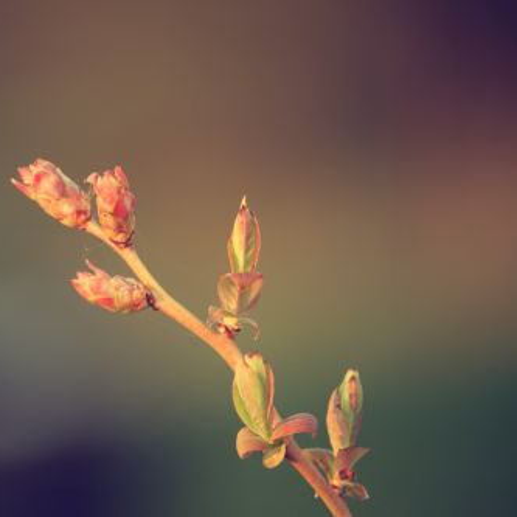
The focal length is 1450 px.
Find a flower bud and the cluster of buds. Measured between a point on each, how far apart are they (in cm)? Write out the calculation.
Flower bud: pixel (255, 395), depth ≈ 21.3 cm
Cluster of buds: pixel (239, 275), depth ≈ 21.9 cm
Offset in the image plane ≈ 1.8 cm
Depth offset = 21.9 − 21.3 = 0.6 cm
Distance = √(offset in the image plane² + depth offset²) = √(1.8² + 0.6²) = 1.9 cm
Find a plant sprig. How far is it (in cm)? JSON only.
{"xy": [216, 326], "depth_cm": 22.2}
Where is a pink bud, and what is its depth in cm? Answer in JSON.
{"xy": [111, 291], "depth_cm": 21.3}
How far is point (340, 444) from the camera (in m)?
0.222
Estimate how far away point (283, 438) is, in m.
0.215
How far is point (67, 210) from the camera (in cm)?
21.6
